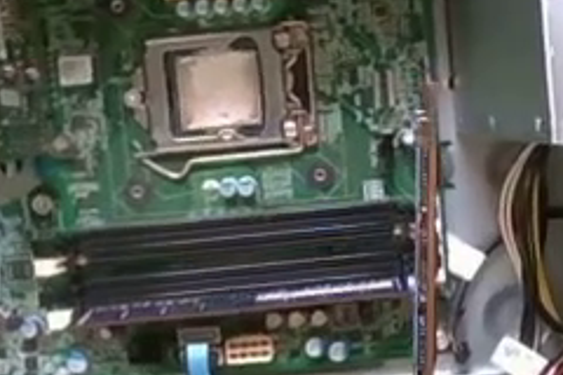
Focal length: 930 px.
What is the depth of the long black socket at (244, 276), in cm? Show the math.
Physical size ≈ 3.9 cm
Opposite edges: (238, 218), (248, 311)
Size in pixels = √((248 - 238)² + (311 - 218)²) = 94 px
Depth = focal length · physical size / size in pixels = 930 · 3.9 / 94 = 38.6 cm
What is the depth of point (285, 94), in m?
0.375
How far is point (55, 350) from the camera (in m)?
0.383
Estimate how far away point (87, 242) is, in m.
0.374
